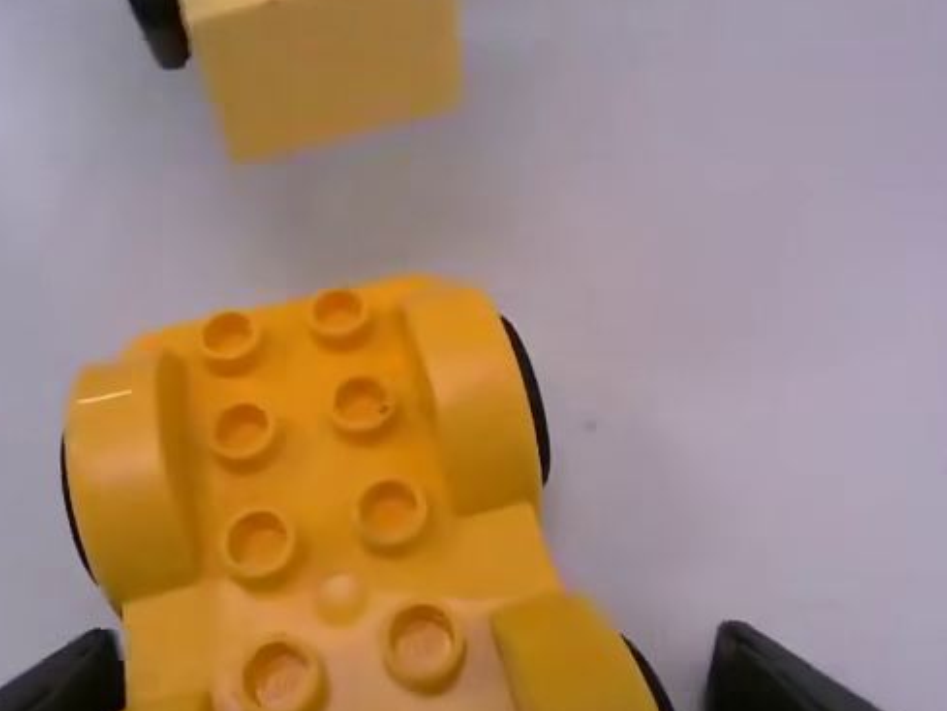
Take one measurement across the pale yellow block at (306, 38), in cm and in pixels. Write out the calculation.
Real size ≈ 3.4 cm
Edges: (188, 38), (459, 38)
Apparent size = 459 - 188 = 271 px
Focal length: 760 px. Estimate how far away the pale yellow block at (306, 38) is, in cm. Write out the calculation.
Distance from the camera = focal length * real size / apparent size = 760 * 3.4 / 271 = 9.5 cm
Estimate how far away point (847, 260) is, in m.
0.143
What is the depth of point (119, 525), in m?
0.089
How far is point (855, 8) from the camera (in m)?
0.190
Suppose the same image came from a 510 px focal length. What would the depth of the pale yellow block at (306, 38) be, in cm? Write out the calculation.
Distance from the camera = focal length * real size / apparent size = 510 * 3.4 / 271 = 6.4 cm
